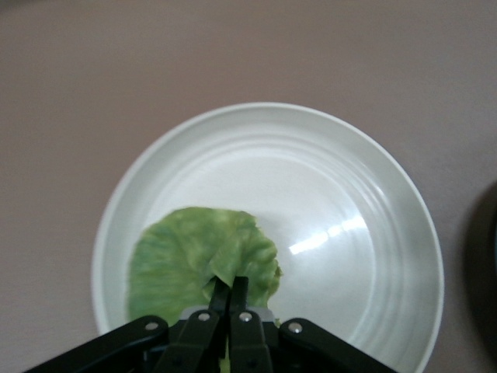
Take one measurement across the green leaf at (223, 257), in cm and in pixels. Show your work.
True span ≈ 8.1 cm
Edges: (128, 274), (276, 248)
Apparent span = √((276 - 128)² + (274 - 248)²) = 150 px
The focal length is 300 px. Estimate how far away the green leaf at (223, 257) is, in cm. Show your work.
Depth = focal length · true span / apparent span = 300 · 8.1 / 150 = 16.2 cm
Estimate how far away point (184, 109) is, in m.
0.237
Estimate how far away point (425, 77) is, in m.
0.243
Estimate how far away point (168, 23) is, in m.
0.270
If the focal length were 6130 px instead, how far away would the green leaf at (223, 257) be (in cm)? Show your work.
Depth = focal length · true span / apparent span = 6130 · 8.1 / 150 = 331.0 cm
